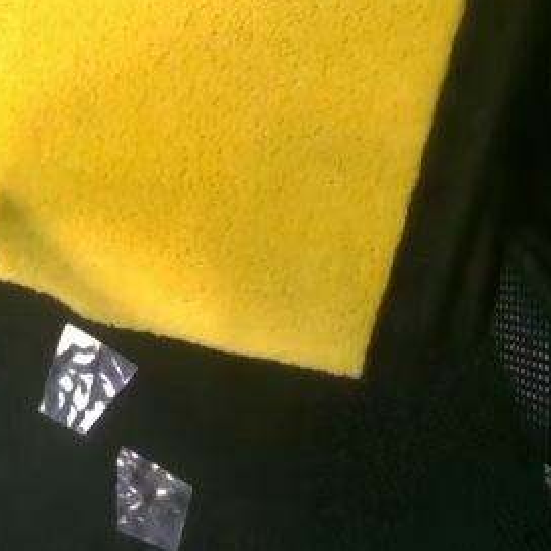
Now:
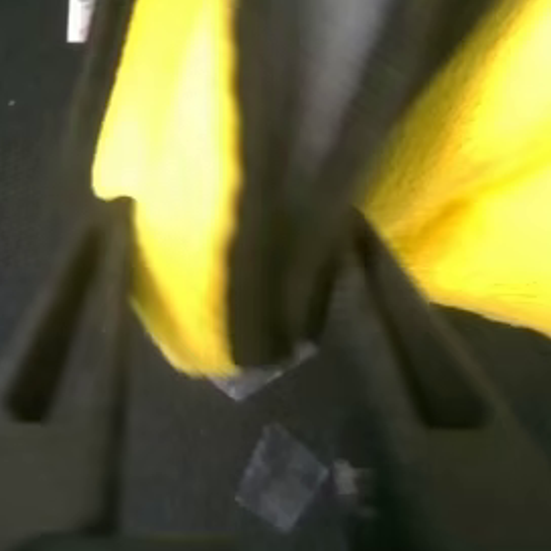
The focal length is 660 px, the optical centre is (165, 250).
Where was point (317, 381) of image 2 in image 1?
[153, 398]
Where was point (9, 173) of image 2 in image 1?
out of view
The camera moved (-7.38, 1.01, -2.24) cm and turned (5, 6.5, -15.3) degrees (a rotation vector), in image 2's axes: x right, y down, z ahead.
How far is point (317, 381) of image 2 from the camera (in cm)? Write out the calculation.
In image 1: (153, 398)
Lens distortion: small
With the camera's turn undone = (153, 398) rotated by (-5, -6.5, 15.3) degrees = (29, 442)
Shift in x = 29 - 317 = -288 px
Pixels from centre = 29 - 165 = -136 px
Depth = (focal length × move right - pixels from centre × move ahead) / shift = (660 × (-7.38) - (-136) × (-2.24)) / (-288) = (-4870.8 - 304.64) / (-288) = -5175.44 / (-288) = 18.0 cm
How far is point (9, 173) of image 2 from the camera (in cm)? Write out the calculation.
In image 1: out of view, so can't triangulate
Depth by eye ≈ 19.8 cm
